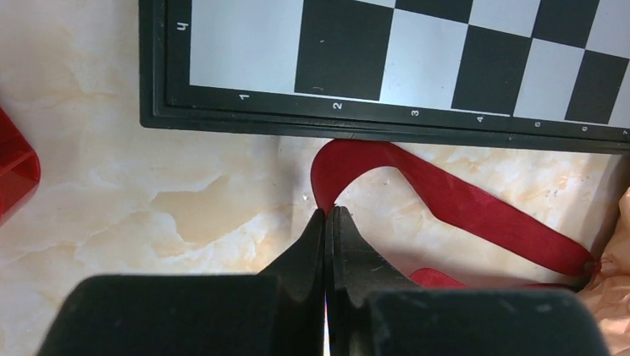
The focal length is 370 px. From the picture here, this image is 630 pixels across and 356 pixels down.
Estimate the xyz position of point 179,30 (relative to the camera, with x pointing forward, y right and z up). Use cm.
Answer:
(11.6, -4.3, 4.7)

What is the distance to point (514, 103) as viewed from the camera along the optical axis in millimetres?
167

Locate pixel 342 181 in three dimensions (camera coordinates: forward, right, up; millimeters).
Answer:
(173, 13, -2)

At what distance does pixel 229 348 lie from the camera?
0.03 m

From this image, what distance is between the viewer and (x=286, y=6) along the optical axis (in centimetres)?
12.3

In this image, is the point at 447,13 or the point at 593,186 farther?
the point at 593,186

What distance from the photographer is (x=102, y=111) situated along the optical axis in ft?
0.45

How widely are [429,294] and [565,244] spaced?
266 millimetres

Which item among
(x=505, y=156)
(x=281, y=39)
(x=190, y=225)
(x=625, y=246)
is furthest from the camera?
(x=625, y=246)

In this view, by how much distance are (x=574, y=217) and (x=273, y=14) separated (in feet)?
0.78

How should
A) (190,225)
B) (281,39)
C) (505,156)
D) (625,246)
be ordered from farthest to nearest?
(625,246), (505,156), (190,225), (281,39)

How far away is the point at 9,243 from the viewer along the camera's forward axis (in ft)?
0.46

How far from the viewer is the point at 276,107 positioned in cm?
13.4

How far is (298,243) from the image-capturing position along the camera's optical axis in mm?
103

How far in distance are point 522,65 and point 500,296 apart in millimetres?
163

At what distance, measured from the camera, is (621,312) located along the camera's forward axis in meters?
0.21

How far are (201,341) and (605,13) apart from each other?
0.22 m

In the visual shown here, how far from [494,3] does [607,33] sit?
0.07 m

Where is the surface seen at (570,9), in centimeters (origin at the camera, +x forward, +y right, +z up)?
(16.0, 11.8, 7.8)

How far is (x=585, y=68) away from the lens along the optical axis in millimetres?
174

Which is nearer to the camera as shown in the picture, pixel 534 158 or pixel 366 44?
pixel 366 44

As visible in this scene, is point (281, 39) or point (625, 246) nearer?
point (281, 39)

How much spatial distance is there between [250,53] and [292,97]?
0.02 m
